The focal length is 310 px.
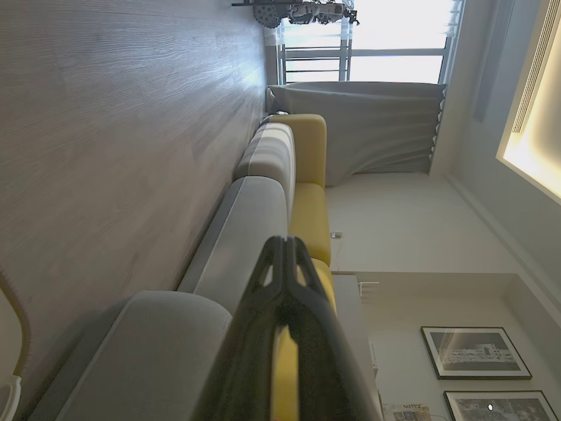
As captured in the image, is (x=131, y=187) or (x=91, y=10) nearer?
(x=91, y=10)

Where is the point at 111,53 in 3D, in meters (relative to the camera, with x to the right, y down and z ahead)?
(-0.424, -0.395, 0.783)

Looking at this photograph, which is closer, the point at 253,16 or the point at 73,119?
the point at 73,119

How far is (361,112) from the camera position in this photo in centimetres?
353.6

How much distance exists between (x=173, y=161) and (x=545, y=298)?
9.094 feet

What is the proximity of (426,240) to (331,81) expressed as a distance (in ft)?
6.51

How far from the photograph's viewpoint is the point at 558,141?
8.566ft

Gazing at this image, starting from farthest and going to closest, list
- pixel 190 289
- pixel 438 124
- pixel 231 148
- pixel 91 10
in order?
pixel 438 124, pixel 231 148, pixel 190 289, pixel 91 10

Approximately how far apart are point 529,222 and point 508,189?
0.44 m

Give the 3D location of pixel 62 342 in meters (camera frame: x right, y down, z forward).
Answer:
(-0.435, 0.263, 0.625)

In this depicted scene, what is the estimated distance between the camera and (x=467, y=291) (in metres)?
2.53

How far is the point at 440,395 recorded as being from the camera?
1.87m

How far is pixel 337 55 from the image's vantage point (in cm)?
354.6

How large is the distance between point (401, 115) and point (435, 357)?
267.6cm

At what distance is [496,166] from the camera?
3.17 m

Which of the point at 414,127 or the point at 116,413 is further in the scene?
the point at 414,127

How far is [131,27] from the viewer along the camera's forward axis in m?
0.86

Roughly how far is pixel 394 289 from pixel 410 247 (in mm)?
434

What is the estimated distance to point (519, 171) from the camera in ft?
9.21

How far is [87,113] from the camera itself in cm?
69.7

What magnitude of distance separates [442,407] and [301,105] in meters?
2.90

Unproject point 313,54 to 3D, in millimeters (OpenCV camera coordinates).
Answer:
(371, -1788, 3536)

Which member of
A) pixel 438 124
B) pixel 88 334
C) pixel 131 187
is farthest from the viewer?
pixel 438 124
